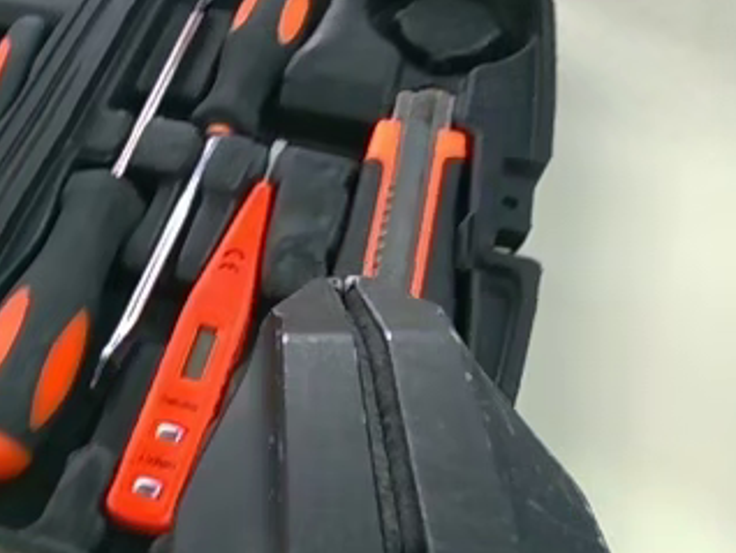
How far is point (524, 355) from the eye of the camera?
0.24 metres

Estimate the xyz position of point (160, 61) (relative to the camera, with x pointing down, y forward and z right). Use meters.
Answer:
(-0.073, 0.305, -0.070)

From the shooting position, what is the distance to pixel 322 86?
0.30m

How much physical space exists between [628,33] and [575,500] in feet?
1.05

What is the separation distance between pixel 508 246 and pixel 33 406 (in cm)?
13.8

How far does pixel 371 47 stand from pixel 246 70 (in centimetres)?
4.4

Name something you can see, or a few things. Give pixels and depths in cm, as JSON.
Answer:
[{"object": "utility knife", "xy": [401, 204], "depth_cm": 26.8}, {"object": "slim orange screwdriver", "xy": [188, 392], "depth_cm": 22.8}]

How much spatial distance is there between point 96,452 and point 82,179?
0.295 feet

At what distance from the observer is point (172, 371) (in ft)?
0.76

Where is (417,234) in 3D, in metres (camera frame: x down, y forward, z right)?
(-0.012, 0.262, 0.013)

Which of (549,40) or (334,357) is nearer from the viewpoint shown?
(334,357)

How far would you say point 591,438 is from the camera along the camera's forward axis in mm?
256

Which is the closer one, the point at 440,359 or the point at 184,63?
the point at 440,359

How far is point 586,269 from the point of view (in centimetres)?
29.0

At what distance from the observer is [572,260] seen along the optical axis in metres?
0.29

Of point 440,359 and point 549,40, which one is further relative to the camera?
point 549,40

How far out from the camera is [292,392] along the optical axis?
0.07 metres

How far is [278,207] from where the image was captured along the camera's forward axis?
26.8 cm
